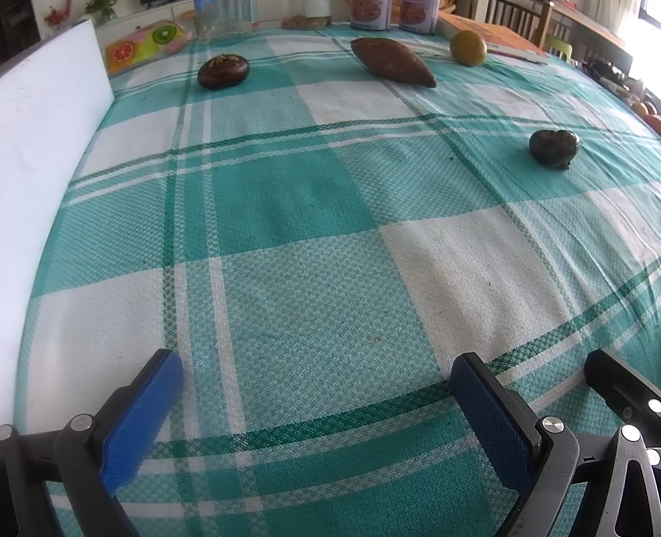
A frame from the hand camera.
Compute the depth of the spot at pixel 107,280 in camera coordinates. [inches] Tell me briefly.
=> Approximately 5.0 inches.
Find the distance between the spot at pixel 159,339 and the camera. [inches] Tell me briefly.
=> Somewhere near 4.5 inches.
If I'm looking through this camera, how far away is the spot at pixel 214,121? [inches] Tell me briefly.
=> Roughly 8.2 inches.
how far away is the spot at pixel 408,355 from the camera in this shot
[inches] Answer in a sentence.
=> I'd estimate 4.5 inches.
